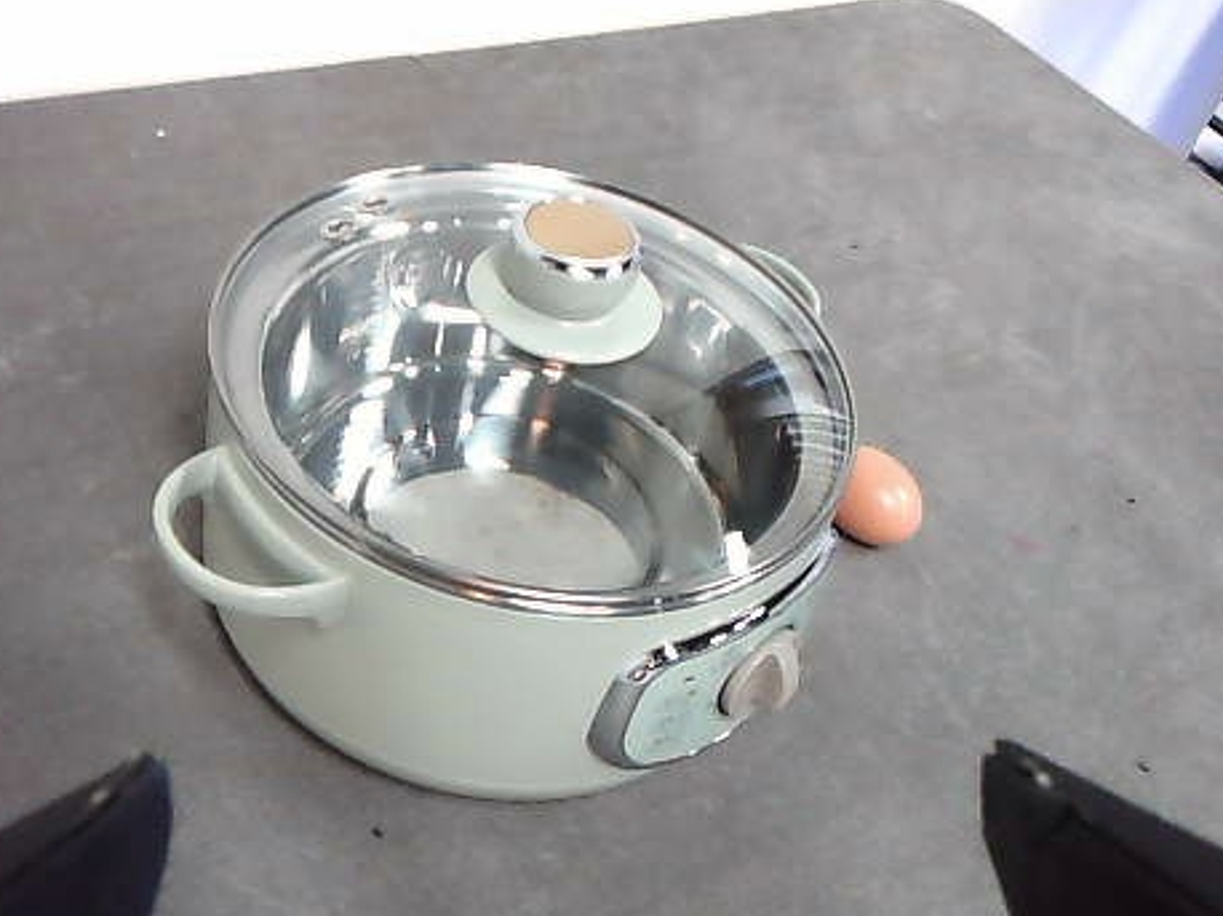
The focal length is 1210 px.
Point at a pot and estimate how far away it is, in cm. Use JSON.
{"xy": [476, 652], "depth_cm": 38.6}
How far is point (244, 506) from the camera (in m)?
0.400
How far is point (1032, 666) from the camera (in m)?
0.583
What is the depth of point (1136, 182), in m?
0.941
